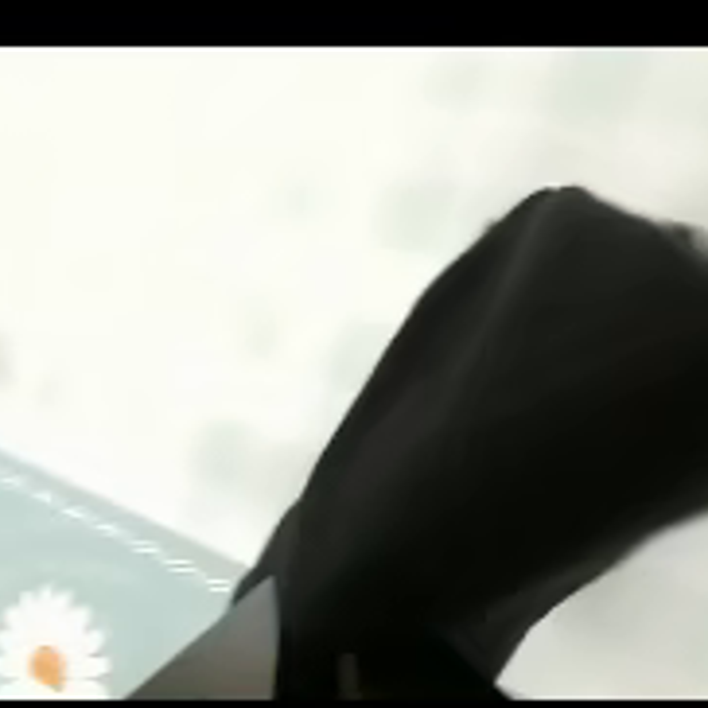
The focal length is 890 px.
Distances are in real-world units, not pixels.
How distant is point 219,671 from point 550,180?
14.01 inches

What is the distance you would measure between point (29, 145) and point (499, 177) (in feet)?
1.235

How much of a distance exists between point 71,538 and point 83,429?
3.02 inches

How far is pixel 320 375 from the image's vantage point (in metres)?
0.508

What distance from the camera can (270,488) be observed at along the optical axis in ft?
1.703

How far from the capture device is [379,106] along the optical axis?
498 mm

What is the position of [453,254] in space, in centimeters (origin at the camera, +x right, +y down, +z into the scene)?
(5.1, -5.1, 47.0)

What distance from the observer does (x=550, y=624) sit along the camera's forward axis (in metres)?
0.431

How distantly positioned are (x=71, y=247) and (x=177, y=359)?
13.0 centimetres

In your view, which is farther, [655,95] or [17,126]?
[17,126]

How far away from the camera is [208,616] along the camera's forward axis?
53.4 centimetres

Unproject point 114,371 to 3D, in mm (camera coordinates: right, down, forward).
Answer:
(-165, 12, 607)

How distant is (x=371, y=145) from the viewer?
50.1 centimetres

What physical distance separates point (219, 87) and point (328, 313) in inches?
6.38

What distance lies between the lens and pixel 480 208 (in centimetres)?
46.4

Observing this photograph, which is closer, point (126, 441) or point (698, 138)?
point (698, 138)

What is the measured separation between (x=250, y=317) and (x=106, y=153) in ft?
0.564

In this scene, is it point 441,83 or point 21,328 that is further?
point 21,328

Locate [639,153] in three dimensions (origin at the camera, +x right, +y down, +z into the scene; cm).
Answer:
(13.0, -9.1, 42.4)

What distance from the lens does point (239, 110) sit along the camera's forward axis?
1.802ft

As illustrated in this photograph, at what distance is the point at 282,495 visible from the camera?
1.685 feet
